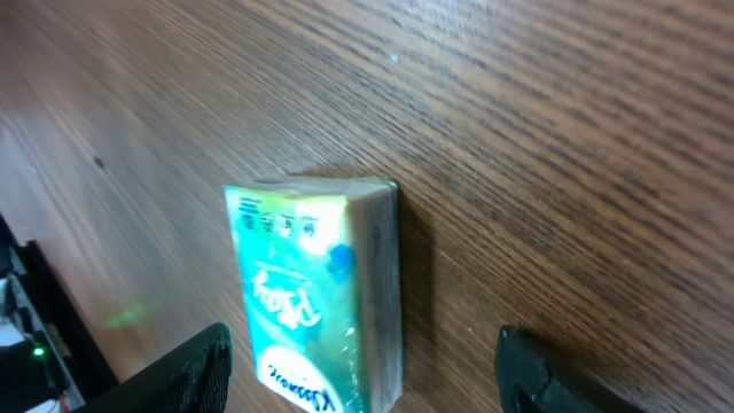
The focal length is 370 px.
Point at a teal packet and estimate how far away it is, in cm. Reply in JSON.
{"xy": [312, 224], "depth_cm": 9.7}
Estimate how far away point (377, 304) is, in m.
0.104
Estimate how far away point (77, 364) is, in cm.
33.1
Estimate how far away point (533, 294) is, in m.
0.093
